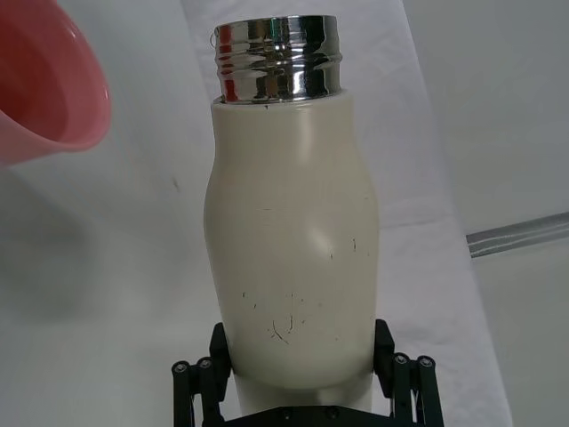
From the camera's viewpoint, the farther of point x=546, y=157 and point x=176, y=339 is point x=546, y=157.
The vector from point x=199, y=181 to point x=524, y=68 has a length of 61.3 centimetres.
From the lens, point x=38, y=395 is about 17.5 centimetres away.
